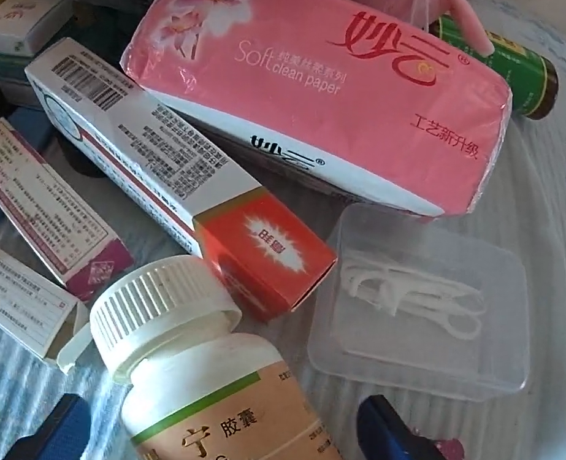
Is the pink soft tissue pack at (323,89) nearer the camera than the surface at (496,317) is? yes
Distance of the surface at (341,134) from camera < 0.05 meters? no
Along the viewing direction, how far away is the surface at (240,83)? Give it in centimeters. 10.8 centimeters
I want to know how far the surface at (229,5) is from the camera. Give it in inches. 4.1 inches
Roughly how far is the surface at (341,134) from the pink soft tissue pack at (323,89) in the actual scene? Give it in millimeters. 14 millimeters
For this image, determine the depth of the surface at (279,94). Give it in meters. 0.107 meters
